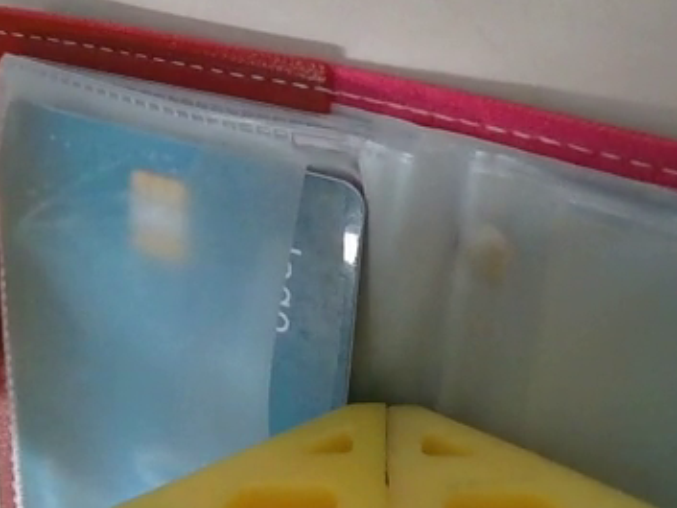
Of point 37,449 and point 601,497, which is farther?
point 37,449

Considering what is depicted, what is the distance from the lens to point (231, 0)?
3.55 inches

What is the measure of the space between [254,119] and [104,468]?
0.206ft

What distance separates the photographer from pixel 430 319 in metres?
0.09

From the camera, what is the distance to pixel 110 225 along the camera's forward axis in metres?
0.10

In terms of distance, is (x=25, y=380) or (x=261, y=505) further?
(x=25, y=380)

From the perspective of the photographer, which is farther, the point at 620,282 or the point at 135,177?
the point at 135,177

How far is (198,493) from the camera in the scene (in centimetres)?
7.2

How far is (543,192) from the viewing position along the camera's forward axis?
0.254 feet

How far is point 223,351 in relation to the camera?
4.00 inches

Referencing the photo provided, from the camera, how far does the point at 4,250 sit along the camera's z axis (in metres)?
0.11

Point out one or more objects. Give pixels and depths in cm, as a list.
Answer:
- gold chip (160, 215): 9.9 cm

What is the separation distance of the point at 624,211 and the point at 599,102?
0.01 meters

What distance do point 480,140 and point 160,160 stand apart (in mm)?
41

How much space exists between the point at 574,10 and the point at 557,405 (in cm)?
4.3

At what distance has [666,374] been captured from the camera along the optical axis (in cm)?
7.8

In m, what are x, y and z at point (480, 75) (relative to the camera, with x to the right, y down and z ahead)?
(0.015, -0.019, 0.077)

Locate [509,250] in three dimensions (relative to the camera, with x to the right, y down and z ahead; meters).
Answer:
(0.019, 0.000, 0.082)
